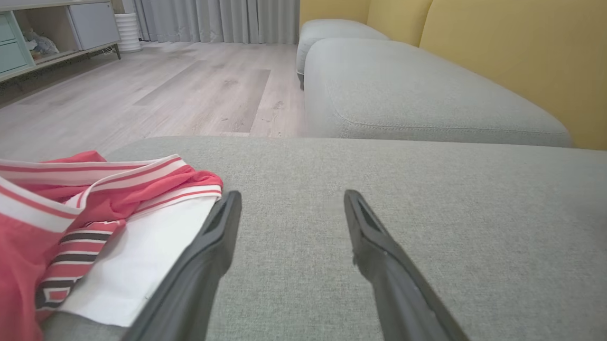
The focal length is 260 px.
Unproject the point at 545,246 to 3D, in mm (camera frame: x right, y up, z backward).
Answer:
(201, -63, -211)

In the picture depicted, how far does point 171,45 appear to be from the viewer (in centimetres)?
313.8

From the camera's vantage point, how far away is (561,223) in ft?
0.768

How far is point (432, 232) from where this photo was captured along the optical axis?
221mm

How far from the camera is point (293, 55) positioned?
2.725m

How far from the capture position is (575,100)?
0.610 meters

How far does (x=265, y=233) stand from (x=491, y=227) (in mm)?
198

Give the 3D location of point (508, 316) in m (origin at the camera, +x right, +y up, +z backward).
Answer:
(0.134, -0.096, -0.163)

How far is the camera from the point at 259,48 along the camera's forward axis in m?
3.035

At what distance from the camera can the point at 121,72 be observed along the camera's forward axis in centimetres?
203.2

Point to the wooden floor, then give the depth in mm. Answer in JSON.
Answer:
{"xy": [193, 88], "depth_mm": 1723}

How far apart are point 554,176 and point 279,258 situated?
1.132 feet

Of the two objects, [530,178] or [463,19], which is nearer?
[530,178]

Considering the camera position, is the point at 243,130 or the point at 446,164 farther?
the point at 243,130

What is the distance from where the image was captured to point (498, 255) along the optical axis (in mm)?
203

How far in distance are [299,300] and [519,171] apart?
0.313m

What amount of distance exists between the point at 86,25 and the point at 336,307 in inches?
109.90

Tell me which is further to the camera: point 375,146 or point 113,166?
point 375,146
